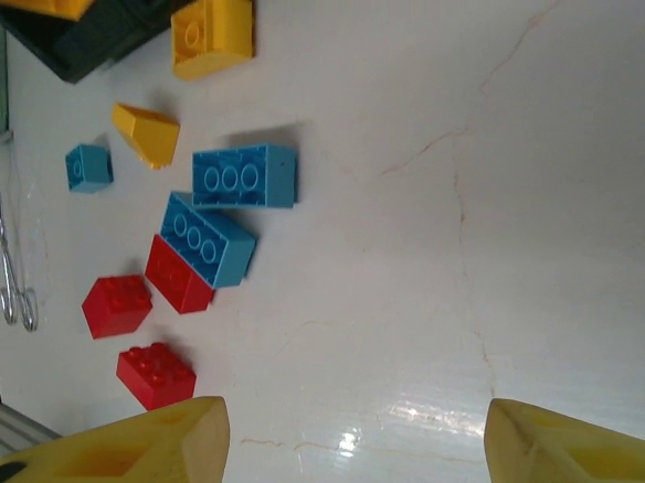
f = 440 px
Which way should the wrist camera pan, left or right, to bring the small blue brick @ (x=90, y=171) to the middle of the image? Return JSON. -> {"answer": "left"}
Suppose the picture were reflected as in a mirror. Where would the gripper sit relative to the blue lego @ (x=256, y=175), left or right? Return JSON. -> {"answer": "left"}
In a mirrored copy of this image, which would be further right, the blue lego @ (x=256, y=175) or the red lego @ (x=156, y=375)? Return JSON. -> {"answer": "the red lego"}
